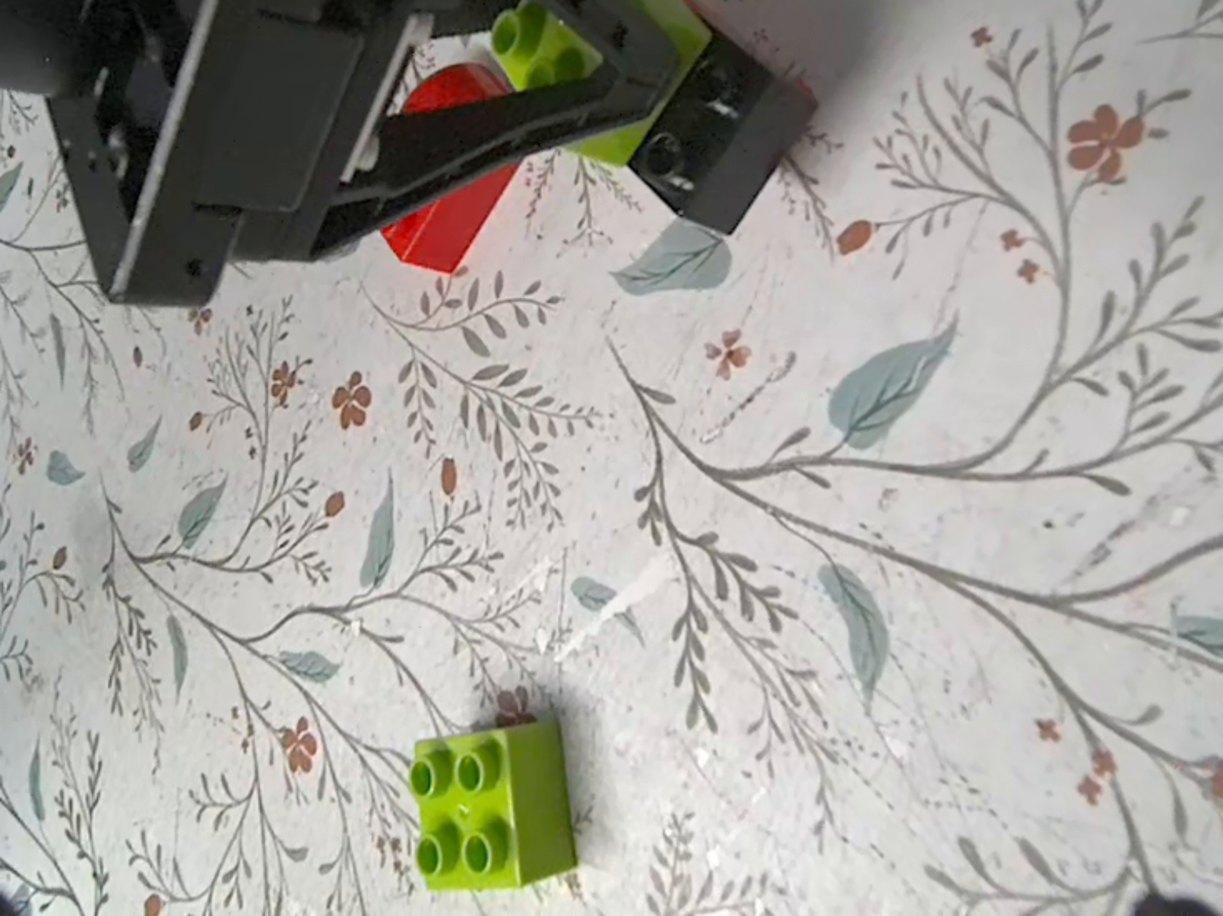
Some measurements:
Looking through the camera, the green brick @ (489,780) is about 26 centimetres away.
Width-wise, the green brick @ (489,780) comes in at 4 centimetres.
